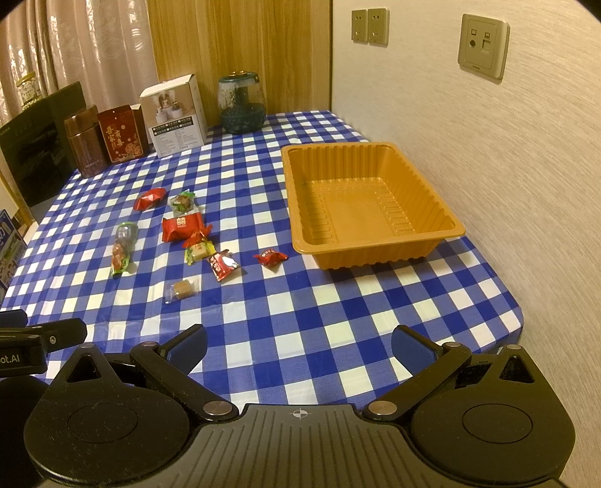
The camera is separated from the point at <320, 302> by 0.323 meters.
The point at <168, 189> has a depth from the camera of 0.529 meters.
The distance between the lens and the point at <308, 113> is 0.790 meters.
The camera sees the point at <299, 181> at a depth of 0.472 meters.
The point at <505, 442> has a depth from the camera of 0.037 meters.
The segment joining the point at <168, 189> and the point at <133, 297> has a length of 0.278 meters.
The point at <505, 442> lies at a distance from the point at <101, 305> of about 0.440 meters.
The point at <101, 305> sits 0.329 meters from the camera.
